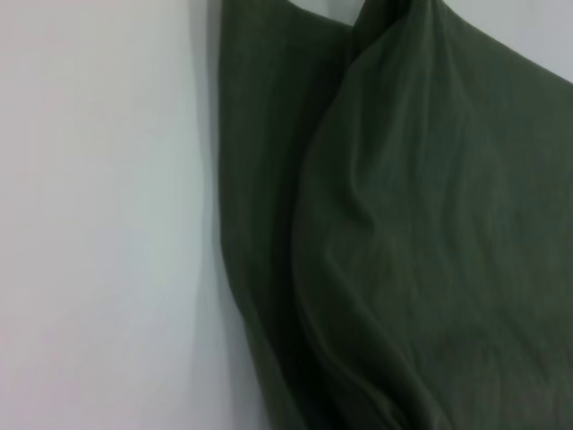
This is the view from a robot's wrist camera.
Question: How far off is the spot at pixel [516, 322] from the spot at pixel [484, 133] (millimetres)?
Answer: approx 99 mm

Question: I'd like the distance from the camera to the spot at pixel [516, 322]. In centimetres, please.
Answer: 27.9 cm from the camera.

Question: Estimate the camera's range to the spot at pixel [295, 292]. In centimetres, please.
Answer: The depth is 20.3 cm.

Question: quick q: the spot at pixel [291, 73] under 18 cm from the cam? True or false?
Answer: False

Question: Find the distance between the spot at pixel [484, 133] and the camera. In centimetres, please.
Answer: It's roughly 29.0 cm from the lens.

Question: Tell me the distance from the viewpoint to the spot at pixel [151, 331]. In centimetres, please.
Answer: 17.1 cm or so.

